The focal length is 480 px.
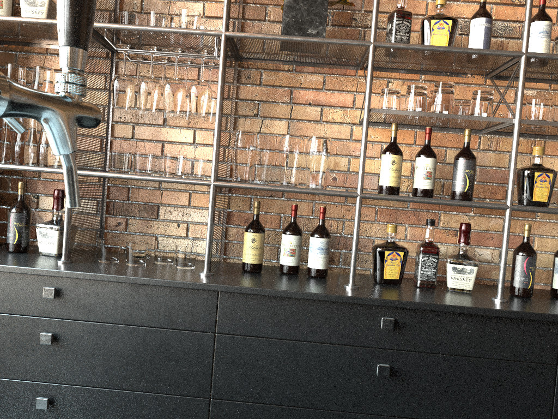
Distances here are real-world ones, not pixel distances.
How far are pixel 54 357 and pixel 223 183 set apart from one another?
90 cm

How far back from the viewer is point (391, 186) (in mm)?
1961

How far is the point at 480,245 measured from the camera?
2194 mm

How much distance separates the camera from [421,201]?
5.99ft

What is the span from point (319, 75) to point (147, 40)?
0.80m

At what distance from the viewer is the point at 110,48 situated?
217cm

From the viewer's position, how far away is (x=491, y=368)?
1.72 m

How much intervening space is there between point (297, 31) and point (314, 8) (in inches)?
4.4

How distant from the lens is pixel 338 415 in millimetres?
1752

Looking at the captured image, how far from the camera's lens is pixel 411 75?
2170 mm

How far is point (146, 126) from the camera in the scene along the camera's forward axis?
7.31 feet

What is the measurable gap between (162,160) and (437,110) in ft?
3.77

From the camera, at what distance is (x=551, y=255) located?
2171 millimetres

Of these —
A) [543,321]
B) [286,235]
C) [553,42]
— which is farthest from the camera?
[553,42]

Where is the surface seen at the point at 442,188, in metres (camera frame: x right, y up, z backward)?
(0.74, 0.10, -2.20)

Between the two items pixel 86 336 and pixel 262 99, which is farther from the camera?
pixel 262 99

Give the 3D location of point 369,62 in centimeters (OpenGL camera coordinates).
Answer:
(34, 55, -182)

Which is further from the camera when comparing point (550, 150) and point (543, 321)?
point (550, 150)

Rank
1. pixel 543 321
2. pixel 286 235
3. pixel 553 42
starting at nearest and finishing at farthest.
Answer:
pixel 543 321, pixel 286 235, pixel 553 42

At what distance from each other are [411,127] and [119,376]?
1.59m

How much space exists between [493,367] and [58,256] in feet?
5.71

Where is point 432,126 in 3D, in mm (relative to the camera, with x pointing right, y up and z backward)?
(688, 371, -2160)

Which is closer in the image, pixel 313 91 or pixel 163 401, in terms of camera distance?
pixel 163 401
